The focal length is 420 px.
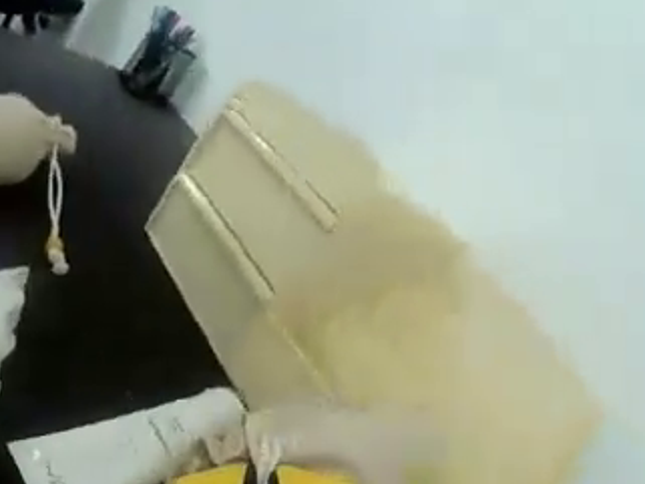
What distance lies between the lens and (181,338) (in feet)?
0.84

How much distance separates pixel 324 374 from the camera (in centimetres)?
22.9

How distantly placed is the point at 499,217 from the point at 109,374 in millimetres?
353

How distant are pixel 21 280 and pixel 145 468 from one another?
109mm

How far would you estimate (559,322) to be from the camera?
343 millimetres

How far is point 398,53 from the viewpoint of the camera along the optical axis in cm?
45.9

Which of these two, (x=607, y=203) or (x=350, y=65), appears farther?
(x=350, y=65)

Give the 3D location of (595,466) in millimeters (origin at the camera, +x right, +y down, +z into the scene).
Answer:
(266, 201, 297)

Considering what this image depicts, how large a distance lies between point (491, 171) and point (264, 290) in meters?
0.27

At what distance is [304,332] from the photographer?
0.24 m

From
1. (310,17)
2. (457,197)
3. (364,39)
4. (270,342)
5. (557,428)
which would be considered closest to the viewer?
(270,342)

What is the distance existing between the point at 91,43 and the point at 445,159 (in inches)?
38.58

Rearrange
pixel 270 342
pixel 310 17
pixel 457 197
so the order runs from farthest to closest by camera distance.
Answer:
1. pixel 310 17
2. pixel 457 197
3. pixel 270 342

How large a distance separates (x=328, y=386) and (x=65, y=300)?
0.513 feet

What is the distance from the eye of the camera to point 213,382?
24.5cm

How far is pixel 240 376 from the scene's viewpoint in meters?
0.25

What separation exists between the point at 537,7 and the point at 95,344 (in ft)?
1.67

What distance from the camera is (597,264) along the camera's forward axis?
12.98 inches

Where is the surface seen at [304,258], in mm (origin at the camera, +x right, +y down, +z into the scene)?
(-10, 9, 239)

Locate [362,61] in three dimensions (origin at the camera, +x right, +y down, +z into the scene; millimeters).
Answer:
(53, -220, 485)

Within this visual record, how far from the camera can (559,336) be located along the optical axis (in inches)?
13.44

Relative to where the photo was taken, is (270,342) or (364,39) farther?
(364,39)

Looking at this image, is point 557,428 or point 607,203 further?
point 607,203
